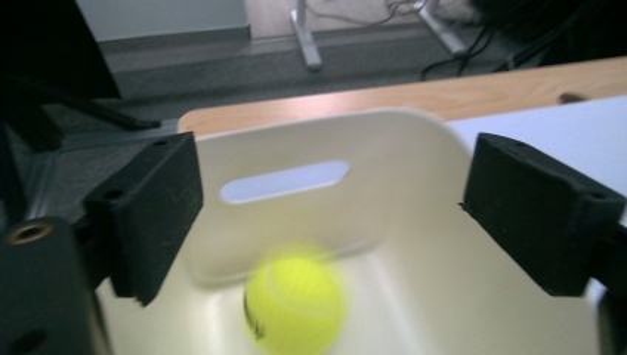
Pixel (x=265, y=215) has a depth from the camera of 0.227 metres.
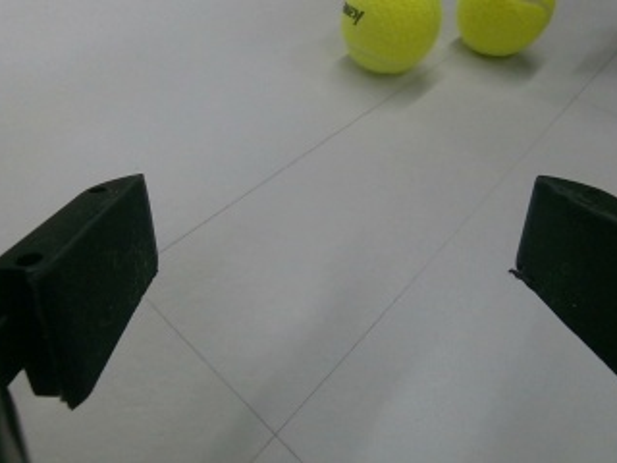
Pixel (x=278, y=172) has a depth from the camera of 0.227 metres.
